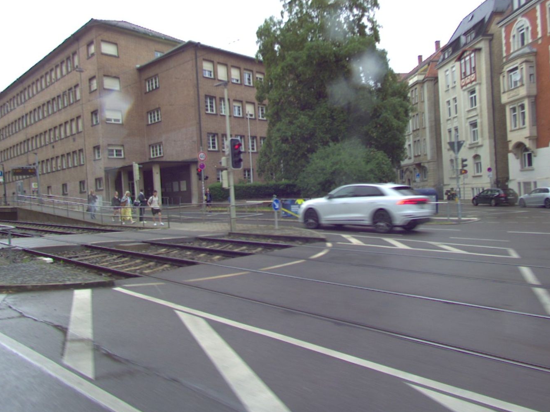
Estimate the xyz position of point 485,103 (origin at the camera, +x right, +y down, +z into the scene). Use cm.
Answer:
(2142, -1022, 4209)

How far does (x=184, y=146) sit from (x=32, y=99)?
93.3ft

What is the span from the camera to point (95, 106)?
40.3 m

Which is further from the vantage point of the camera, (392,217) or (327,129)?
(327,129)

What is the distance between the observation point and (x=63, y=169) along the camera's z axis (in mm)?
46882

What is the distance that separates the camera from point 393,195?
1318cm

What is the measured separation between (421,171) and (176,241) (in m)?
51.1

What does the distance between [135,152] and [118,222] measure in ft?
72.1

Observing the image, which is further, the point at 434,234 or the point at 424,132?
the point at 424,132

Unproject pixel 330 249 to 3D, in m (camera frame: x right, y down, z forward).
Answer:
(1.32, 1.00, 9.81)

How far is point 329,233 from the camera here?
43.0ft

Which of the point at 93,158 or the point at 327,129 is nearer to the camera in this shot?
the point at 327,129

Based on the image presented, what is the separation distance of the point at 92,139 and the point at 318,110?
86.5 ft

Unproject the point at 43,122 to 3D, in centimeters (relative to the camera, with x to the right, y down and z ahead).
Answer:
(-2890, -1014, 5085)

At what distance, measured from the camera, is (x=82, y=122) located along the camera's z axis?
140 feet

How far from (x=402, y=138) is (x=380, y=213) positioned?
12500 millimetres

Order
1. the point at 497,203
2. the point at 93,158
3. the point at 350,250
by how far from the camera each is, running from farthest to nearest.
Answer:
the point at 93,158, the point at 497,203, the point at 350,250

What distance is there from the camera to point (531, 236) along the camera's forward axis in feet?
36.7

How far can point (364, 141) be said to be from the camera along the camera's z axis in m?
25.2

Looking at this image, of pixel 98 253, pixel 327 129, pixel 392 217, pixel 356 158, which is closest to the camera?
pixel 98 253

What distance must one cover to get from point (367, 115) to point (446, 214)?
13.9 metres

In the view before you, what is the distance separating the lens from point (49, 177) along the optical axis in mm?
50386

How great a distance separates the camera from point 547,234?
12146 mm
